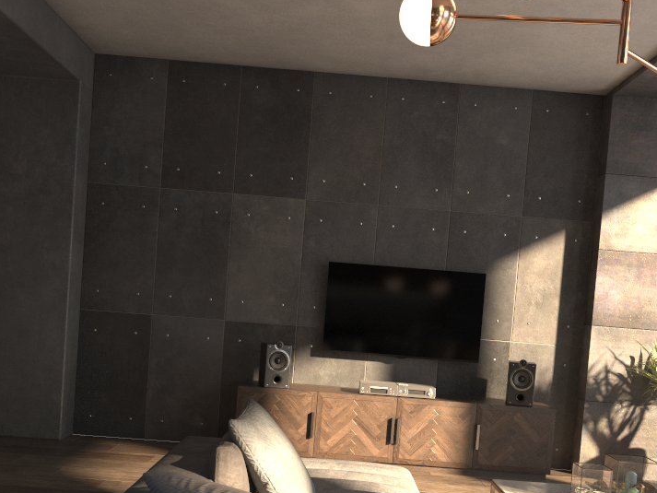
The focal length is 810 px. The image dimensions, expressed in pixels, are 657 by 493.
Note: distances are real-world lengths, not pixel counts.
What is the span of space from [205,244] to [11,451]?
215 centimetres

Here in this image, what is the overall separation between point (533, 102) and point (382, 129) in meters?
1.23

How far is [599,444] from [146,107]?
178 inches

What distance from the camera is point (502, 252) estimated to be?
21.7 ft

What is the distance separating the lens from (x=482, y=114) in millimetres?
6697

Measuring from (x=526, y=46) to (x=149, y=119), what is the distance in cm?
297

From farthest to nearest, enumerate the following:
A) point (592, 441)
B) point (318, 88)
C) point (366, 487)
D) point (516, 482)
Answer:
point (318, 88) > point (592, 441) > point (516, 482) > point (366, 487)

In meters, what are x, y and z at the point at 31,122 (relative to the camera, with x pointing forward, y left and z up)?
(6.42, 2.25, 0.93)

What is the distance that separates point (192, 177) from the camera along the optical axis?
263 inches

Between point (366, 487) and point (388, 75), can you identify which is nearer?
point (366, 487)

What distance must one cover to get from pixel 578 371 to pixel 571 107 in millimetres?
2137

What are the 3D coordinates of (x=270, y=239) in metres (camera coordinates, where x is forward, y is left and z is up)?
(6.64, 0.47, 0.05)

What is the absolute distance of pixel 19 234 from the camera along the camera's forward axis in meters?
6.36

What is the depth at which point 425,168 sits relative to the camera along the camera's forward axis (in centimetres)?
667

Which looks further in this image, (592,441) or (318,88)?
(318,88)

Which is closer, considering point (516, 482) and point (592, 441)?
point (516, 482)

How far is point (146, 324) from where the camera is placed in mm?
6594

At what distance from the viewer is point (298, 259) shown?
261 inches

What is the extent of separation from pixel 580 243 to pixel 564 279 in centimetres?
32

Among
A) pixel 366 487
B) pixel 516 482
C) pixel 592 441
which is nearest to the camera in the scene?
pixel 366 487

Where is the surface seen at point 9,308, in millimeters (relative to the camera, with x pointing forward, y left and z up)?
(6317, 2452, -479)

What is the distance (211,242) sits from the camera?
664 centimetres

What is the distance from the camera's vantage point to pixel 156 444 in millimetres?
6344
